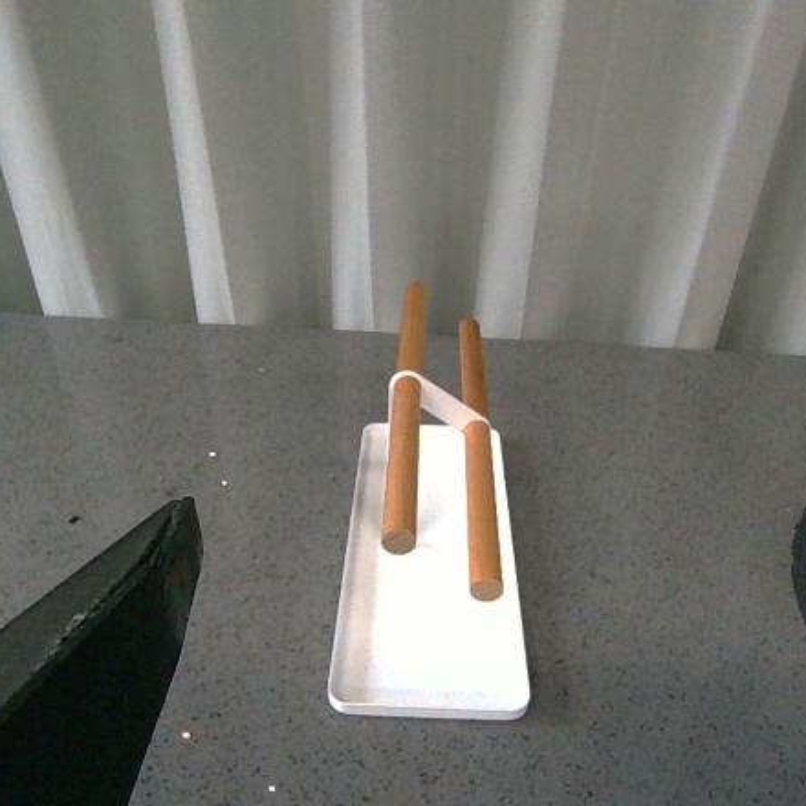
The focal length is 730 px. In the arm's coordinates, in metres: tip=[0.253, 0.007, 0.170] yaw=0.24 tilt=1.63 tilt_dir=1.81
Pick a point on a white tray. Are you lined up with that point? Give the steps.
White tray: at (420, 649)
Where the gripper would land if lowered vertically: below the image
Offset right in the image ≈ -0.003 m
Offset up in the image ≈ 0.218 m
Image right, in the arm's axes = (cos(yaw), sin(yaw)) = (cos(0.24), sin(0.24)) = (0.971, 0.238)
Image up, in the arm's axes = (-sin(yaw), cos(yaw)) = (-0.238, 0.971)
Move = offset right × image right + offset up × image up = -0.003 × (0.971, 0.238) + 0.218 × (-0.238, 0.971) = (-0.055, 0.211) m
New position = tip + move = (0.253, 0.007) + (-0.055, 0.211) = (0.198, 0.218) m
Distance to move = √((-0.055)² + 0.211²) = 0.218 m
Lined up (within 0.02 m)? 0.218 ≥ 0.02, so no
